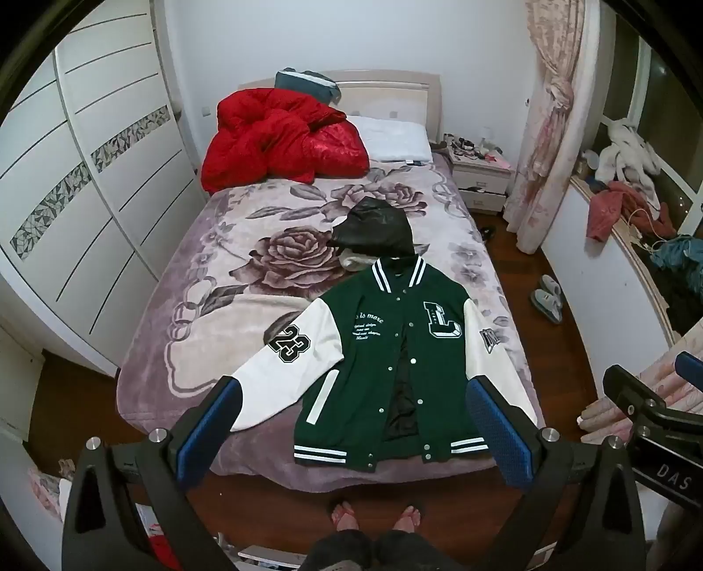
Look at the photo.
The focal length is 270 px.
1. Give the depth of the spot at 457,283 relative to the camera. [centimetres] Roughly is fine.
80 centimetres from the camera.
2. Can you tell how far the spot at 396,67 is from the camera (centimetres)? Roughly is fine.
It's roughly 123 centimetres from the lens.
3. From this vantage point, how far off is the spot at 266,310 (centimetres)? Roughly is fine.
The depth is 83 centimetres.
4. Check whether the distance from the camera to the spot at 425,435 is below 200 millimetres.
no
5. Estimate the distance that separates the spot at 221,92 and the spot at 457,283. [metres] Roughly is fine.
Around 1.97 metres, point to point.
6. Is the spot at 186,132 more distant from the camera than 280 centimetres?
no
